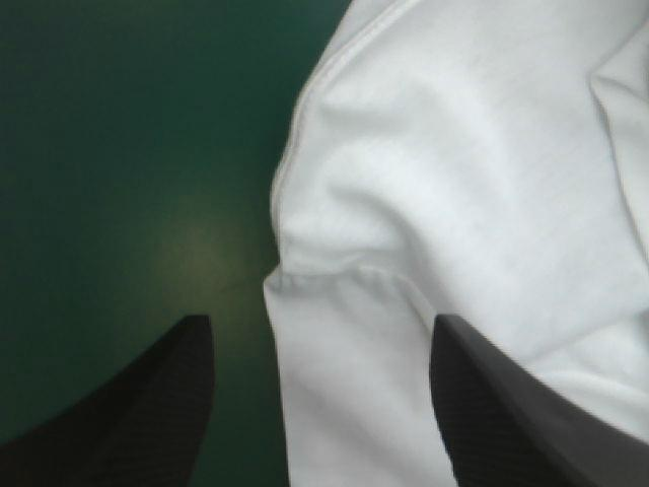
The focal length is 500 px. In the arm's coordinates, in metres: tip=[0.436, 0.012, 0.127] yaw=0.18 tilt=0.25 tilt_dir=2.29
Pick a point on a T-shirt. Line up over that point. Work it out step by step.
T-shirt: pixel (456, 203)
Spot straight below the gripper: (343, 288)
Offset right in the picture ≈ 0.037 m
Offset up in the picture ≈ 0.029 m
Picture right, in the arm's axes = (cos(yaw), sin(yaw)) = (cos(0.18), sin(0.18)) = (0.984, 0.179)
Picture up, in the arm's axes = (-sin(yaw), cos(yaw)) = (-0.179, 0.984)
Move = offset right * picture right + offset up * picture up = 0.037 * (0.984, 0.179) + 0.029 * (-0.179, 0.984) = (0.031, 0.035) m
Target = tip + move = (0.436, 0.012) + (0.031, 0.035) = (0.467, 0.047) m
Length of the move = sqrt(0.031^2 + 0.035^2) = 0.047 m
Lined up to begin with (within 0.02 m)? 0.047 >= 0.02, so no
